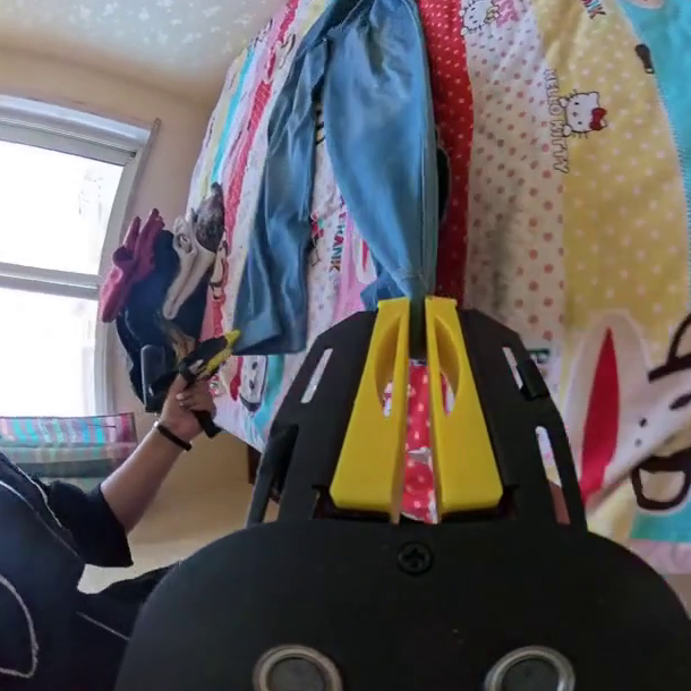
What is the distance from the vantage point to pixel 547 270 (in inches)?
8.43

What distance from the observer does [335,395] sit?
85 mm

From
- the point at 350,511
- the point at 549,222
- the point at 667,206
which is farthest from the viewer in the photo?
the point at 549,222

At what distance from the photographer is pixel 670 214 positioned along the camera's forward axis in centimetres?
13.4

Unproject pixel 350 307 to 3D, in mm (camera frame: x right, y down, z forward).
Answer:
(6, -49, 413)

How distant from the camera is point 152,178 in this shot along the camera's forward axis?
4.591 feet

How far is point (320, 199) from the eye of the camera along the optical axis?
0.477 metres

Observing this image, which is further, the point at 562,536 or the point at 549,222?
the point at 549,222

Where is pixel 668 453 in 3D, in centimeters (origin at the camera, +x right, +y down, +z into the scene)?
(21.7, 8.6, 13.6)

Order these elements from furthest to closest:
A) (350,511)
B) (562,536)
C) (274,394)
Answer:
(274,394) → (350,511) → (562,536)

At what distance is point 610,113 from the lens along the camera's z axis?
15.7 centimetres

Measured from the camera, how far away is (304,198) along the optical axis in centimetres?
49.4

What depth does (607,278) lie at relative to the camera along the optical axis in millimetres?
177

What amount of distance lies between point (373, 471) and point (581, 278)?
0.229 m

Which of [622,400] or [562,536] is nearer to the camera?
[562,536]

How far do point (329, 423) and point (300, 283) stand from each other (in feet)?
1.382

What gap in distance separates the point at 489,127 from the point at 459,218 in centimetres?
10.8

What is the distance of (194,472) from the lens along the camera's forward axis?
168.0cm

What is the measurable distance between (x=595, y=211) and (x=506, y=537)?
256mm

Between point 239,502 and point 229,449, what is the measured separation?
0.312 meters

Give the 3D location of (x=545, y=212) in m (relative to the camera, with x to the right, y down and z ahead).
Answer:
(0.166, -0.112, 0.213)

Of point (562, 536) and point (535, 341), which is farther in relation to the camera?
point (535, 341)

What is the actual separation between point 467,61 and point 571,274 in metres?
0.297
